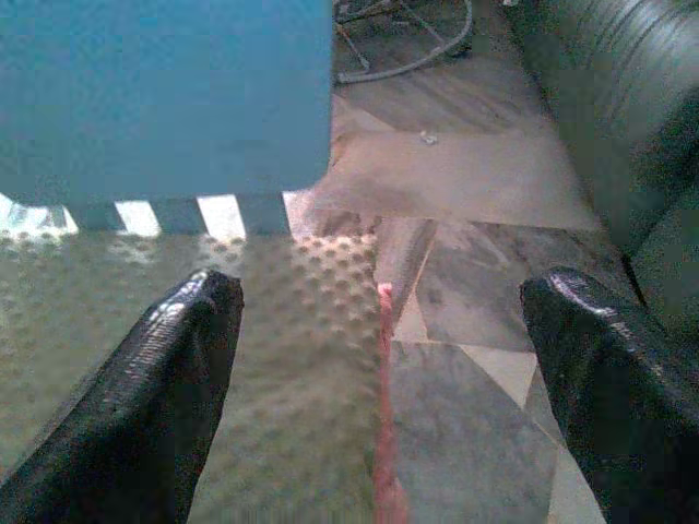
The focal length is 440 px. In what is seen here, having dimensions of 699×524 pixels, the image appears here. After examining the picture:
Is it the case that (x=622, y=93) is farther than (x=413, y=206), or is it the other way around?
(x=413, y=206)

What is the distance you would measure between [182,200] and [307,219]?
561mm

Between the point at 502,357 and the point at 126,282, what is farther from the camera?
the point at 502,357

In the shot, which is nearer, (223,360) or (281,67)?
(223,360)

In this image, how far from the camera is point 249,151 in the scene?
0.38 metres

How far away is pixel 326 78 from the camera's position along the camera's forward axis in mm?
335

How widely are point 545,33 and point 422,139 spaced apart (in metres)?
0.35

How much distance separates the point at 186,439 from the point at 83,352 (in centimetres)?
34.7

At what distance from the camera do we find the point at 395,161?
1065mm

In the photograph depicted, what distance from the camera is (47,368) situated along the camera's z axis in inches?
13.85

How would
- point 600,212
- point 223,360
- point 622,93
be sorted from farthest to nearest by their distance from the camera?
point 600,212, point 622,93, point 223,360

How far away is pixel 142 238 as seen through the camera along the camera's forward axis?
43.0 centimetres

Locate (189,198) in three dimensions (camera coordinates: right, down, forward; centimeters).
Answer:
(-15.2, -5.8, 41.1)

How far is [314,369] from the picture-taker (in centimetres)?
33.7

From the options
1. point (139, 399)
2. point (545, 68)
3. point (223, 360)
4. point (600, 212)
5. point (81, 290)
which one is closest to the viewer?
point (139, 399)

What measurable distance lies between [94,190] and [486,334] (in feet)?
2.10

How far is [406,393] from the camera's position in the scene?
72.8cm

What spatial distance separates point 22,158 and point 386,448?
0.39m

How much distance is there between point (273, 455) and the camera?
0.996ft

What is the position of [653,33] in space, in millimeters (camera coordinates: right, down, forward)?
(424, -319, 618)

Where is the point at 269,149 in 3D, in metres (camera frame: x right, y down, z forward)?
(-0.070, -0.095, 0.375)

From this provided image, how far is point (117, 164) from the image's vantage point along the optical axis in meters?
0.39

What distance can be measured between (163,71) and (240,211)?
0.14 meters
